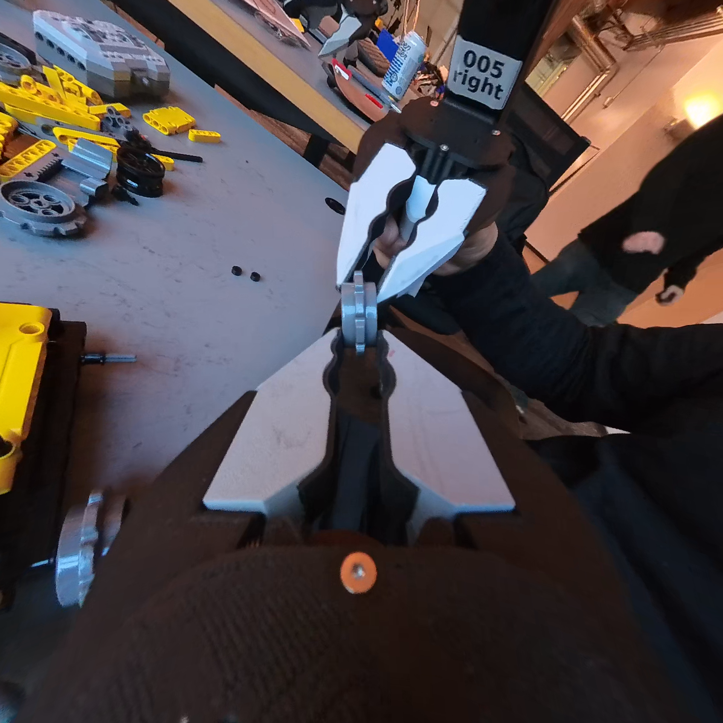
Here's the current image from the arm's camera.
I'm trying to figure out if the small grey gear seen at (359,318) or the desk seen at (196,254) is closer to the camera. Which? Answer: The small grey gear
How much further from the lens than the point at (183,411) is the point at (525,313), in centimetres? Answer: About 15.5cm
Work out how far the point at (518,396) is from the camera's viewpoint. [centimetres] Answer: About 180.9cm
Depth reading at the point at (511,514), in centimetres? Answer: About 6.2cm
